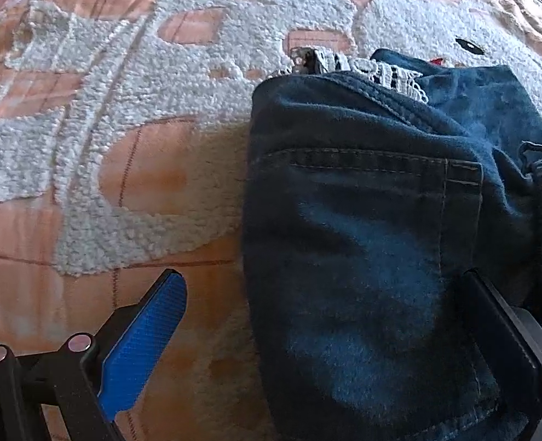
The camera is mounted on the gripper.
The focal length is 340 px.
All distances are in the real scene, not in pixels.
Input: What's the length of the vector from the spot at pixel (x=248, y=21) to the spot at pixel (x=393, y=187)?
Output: Estimated: 18.6 cm.
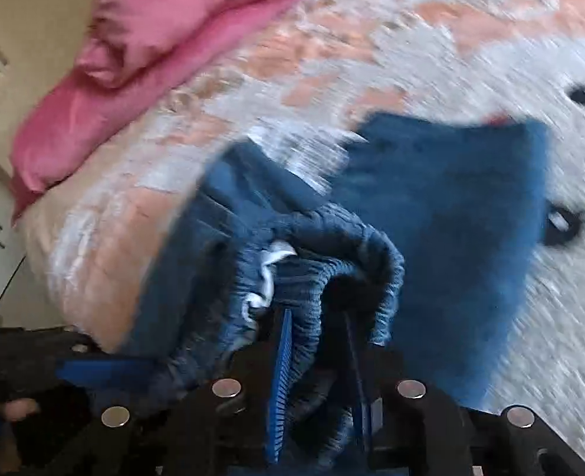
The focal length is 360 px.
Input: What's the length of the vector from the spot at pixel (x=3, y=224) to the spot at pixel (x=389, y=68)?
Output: Estimated: 296.6 cm.
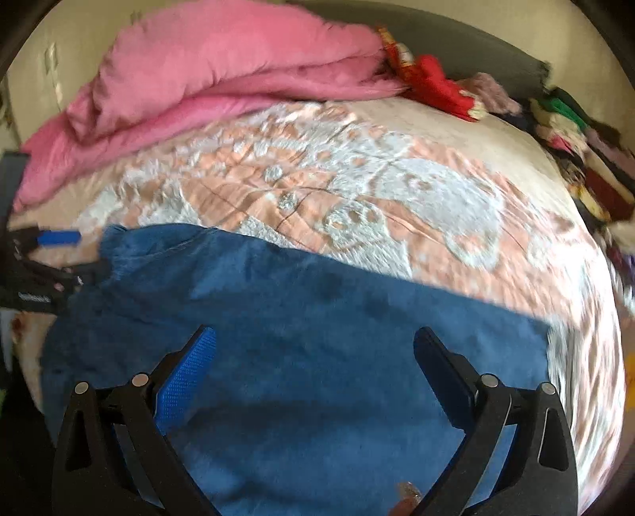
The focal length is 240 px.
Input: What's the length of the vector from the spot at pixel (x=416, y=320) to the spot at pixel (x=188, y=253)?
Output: Estimated: 18.6 cm.
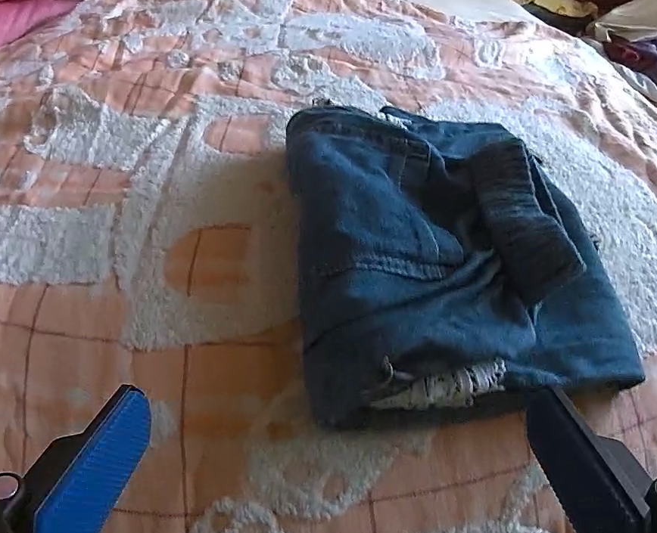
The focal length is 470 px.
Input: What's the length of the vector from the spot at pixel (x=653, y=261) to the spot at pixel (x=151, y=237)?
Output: Estimated: 35.3 cm.
